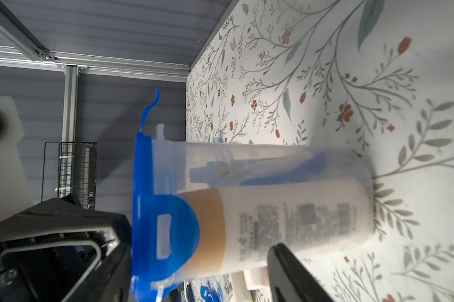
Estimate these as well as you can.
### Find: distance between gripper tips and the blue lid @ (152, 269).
about 0.9 inches

